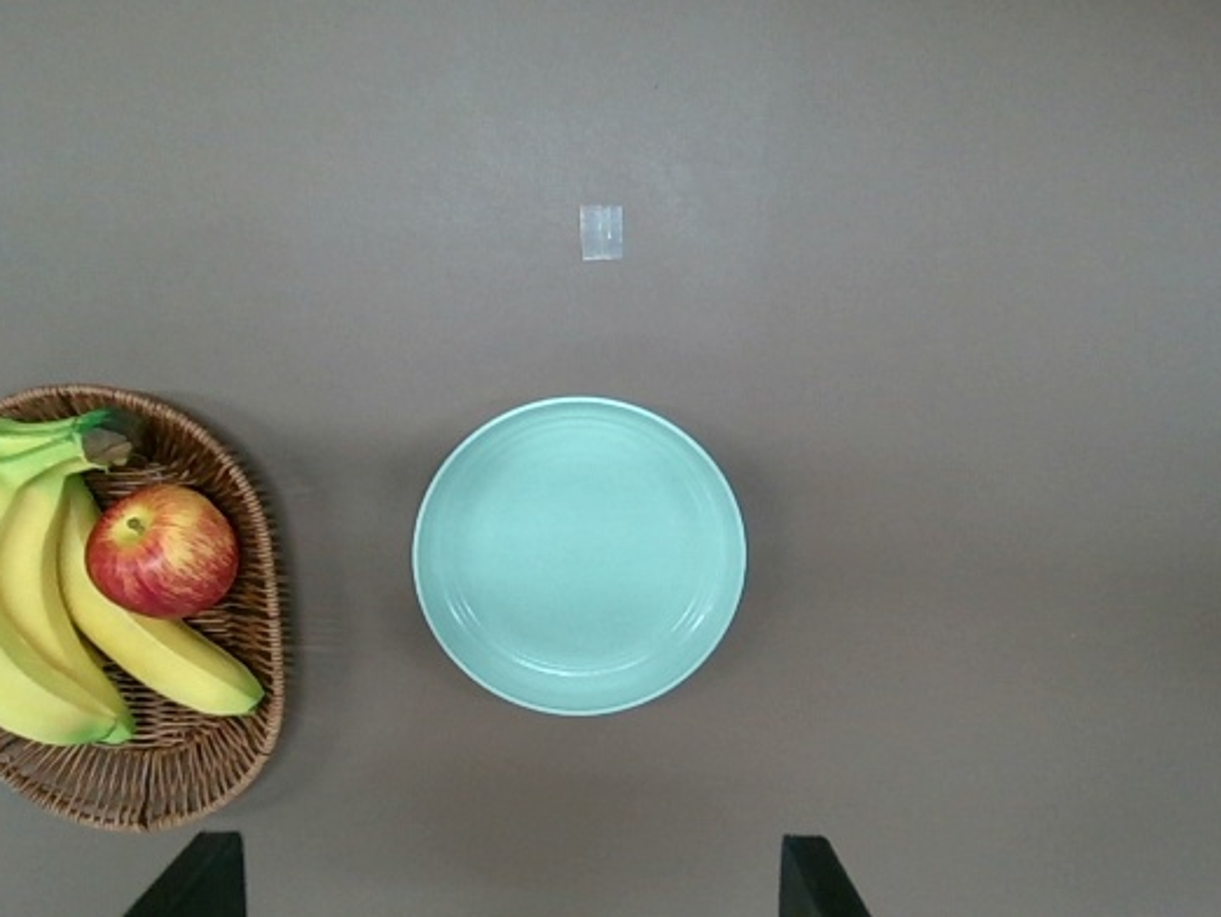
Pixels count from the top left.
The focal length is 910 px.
Moving the brown wicker basket near <167, 782> over to the mint-green plate near <581, 553> requires a horizontal shift in the frame to the right.
For the red apple to get to the mint-green plate near <581, 553>, it must be dragged across the image to the right.
Toward the red apple, the brown wicker basket near <167, 782> must move in the image in this vertical direction: up.
In this shot, the vertical image direction of the brown wicker basket near <167, 782> with respect to the mint-green plate near <581, 553> is down.
